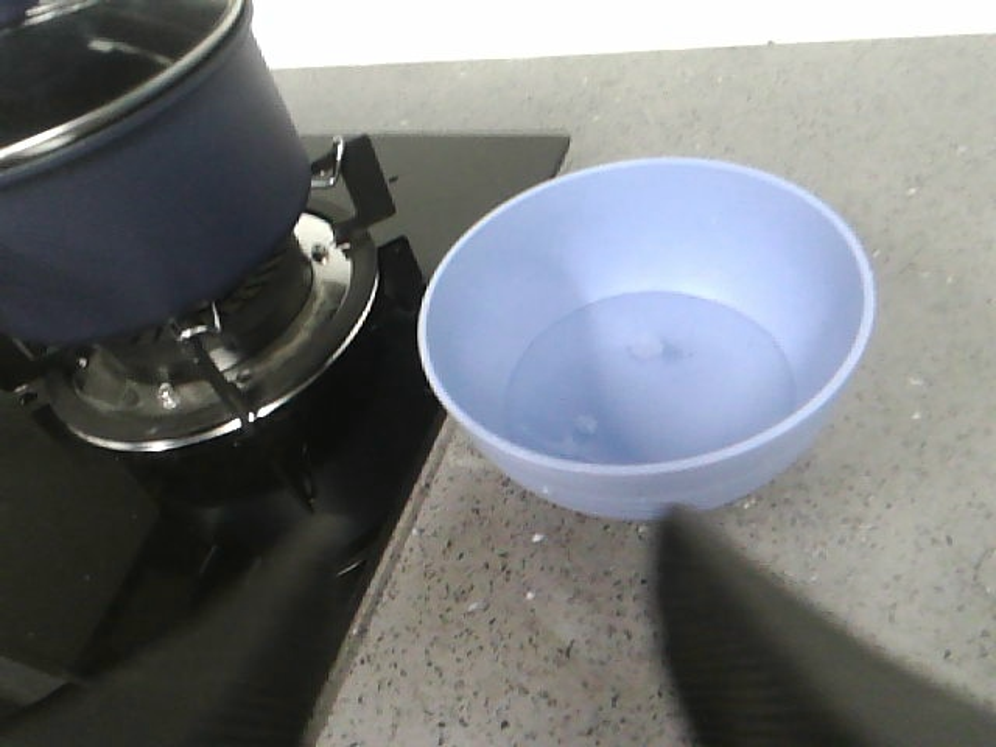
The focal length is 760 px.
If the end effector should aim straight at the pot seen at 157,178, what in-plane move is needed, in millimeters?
left: 122 millimetres; up: 35 millimetres
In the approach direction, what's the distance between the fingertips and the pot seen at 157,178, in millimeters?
182 millimetres
